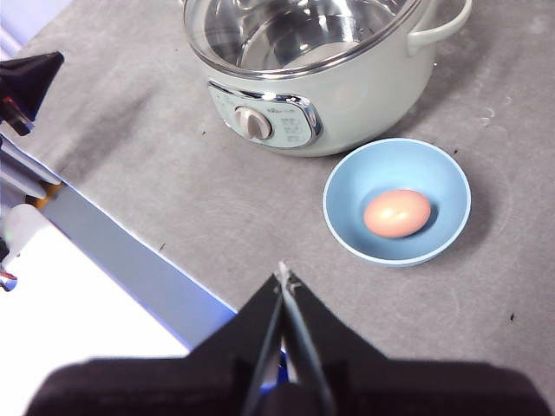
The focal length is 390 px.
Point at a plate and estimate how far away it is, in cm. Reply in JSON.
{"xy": [373, 178], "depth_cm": 37.9}
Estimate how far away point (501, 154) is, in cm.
38.4
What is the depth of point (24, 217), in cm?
52.6
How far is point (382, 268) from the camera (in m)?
0.365
